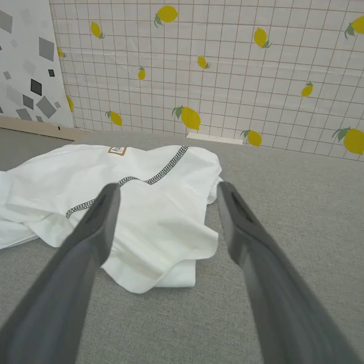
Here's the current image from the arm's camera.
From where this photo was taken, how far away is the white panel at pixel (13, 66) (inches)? Around 40.4 in
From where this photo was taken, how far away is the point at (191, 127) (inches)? Around 39.4 in
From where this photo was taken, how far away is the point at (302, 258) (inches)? Around 10.0 in
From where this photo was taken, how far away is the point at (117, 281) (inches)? Around 8.7 in
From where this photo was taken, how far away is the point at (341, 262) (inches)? Around 10.0 in
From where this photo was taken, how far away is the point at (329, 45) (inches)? Around 29.4 in
